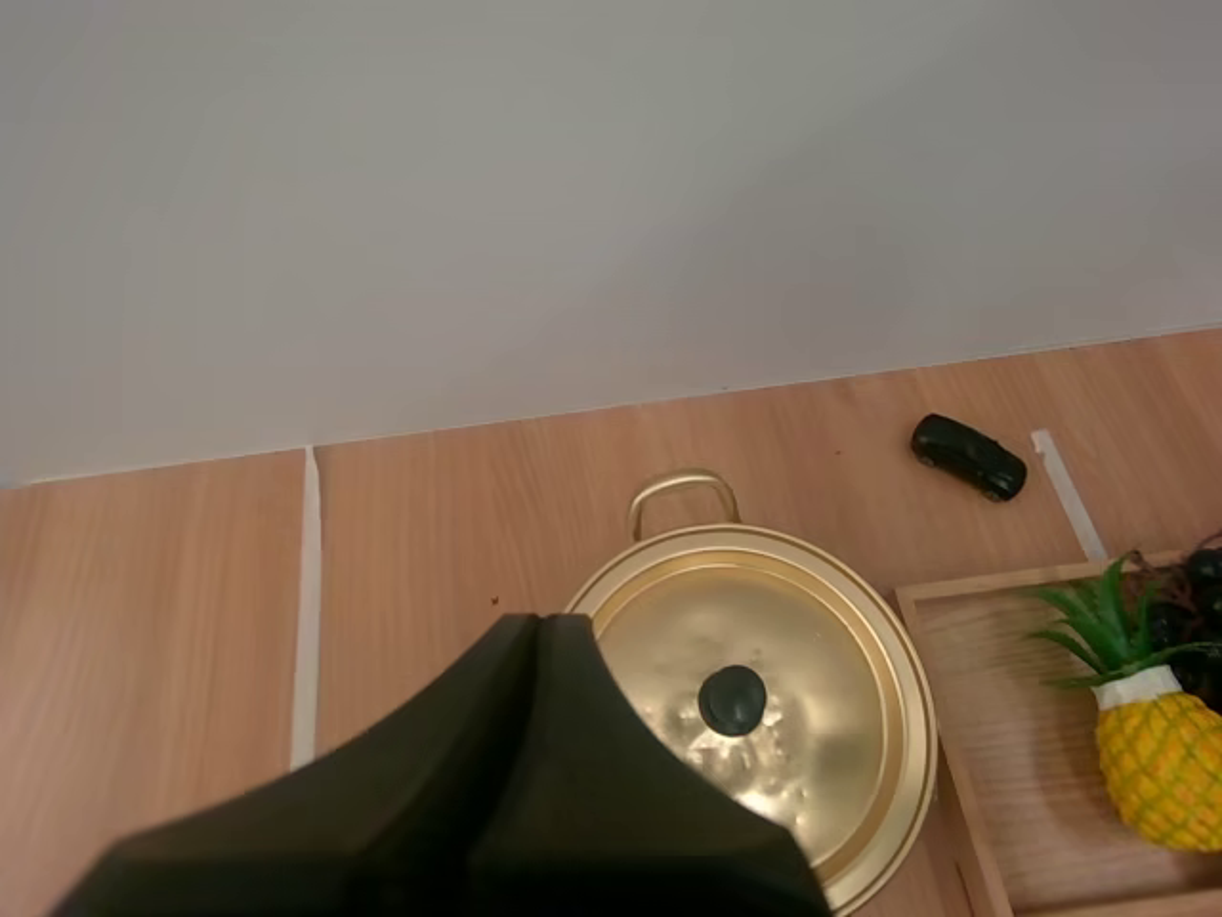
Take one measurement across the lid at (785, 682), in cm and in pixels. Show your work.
True size ~ 16.8 cm
Opposite edges: (634, 537), (924, 816)
Size in the image = sqrt((924 - 634)**2 + (816 - 537)**2) = 402 px
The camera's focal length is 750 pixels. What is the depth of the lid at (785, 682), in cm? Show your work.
Depth = focal length * true size / size in the image = 750 * 16.8 / 402 = 31.3 cm
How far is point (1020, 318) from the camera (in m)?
0.455
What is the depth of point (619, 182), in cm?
31.7
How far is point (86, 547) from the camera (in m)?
0.443
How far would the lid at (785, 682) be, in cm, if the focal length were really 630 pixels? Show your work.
Depth = focal length * true size / size in the image = 630 * 16.8 / 402 = 26.3 cm
